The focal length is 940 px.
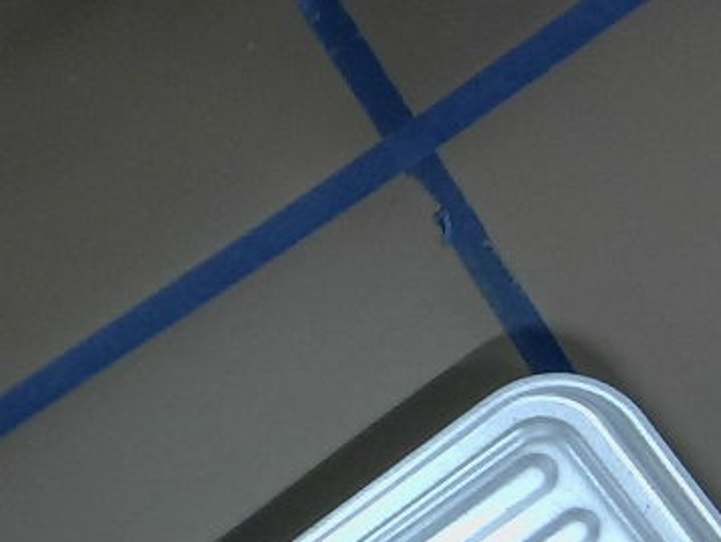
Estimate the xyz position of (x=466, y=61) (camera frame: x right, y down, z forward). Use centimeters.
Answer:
(2.7, -5.4, 25.0)

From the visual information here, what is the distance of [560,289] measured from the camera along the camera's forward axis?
257 mm

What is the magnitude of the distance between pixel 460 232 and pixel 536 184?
23 mm

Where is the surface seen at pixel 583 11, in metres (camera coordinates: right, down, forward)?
(0.056, -0.066, 0.250)

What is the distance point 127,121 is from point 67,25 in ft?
0.095

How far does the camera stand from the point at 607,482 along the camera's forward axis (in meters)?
0.261

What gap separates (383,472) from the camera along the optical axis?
0.851 ft

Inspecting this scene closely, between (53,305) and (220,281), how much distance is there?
4.7 cm

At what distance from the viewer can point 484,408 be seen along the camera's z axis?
0.254 m

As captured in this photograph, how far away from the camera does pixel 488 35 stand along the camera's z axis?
25.0 cm

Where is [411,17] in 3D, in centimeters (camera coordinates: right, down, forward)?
(1.3, -6.5, 24.8)

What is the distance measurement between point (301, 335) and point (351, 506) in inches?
1.96

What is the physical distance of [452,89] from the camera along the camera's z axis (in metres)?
0.251

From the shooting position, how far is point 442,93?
25.0 centimetres

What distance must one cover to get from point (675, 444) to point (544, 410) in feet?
0.126

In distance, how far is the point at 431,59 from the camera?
0.818 feet

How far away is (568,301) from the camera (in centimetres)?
25.8

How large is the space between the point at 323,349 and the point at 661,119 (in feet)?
0.350
